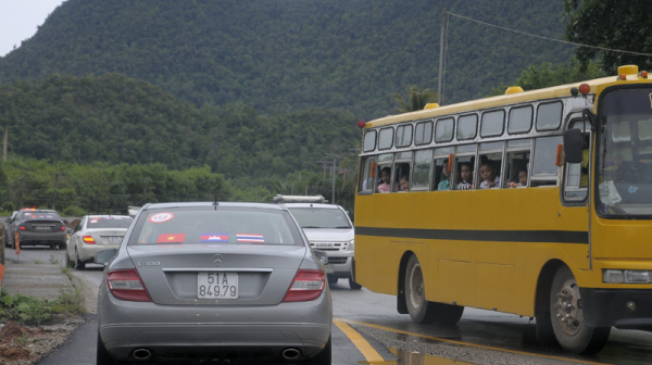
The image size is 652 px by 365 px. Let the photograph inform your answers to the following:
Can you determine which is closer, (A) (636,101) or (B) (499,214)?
(A) (636,101)

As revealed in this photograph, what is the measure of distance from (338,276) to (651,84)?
41.2ft

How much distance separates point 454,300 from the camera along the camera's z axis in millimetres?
12558

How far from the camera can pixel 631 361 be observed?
32.3 feet

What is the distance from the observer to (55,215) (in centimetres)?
4060

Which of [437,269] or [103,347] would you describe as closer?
[103,347]

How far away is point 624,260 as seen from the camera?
9.41m

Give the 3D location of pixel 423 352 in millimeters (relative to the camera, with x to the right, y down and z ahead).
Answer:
(951, 1664, 10127)

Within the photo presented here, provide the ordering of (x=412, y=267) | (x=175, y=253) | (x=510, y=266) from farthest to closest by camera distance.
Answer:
(x=412, y=267)
(x=510, y=266)
(x=175, y=253)

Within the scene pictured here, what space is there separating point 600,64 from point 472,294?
12970mm

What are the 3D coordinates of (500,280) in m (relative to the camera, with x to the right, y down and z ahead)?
(1.94, 1.09, 11.49)

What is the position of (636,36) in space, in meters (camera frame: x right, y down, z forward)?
(6.96, -3.28, 23.15)

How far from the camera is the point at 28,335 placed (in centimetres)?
1121

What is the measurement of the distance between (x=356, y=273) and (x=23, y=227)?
25901mm

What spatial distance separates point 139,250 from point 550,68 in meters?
70.2

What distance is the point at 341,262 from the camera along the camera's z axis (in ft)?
70.0

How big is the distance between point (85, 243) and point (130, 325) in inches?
762

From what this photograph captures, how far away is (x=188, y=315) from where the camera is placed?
7.25m

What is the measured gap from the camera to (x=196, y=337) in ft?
23.7

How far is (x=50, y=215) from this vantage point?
132ft

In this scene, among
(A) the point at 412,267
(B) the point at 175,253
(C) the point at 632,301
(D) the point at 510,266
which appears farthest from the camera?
(A) the point at 412,267

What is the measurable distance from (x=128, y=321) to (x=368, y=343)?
402 cm

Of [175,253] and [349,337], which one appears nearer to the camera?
[175,253]
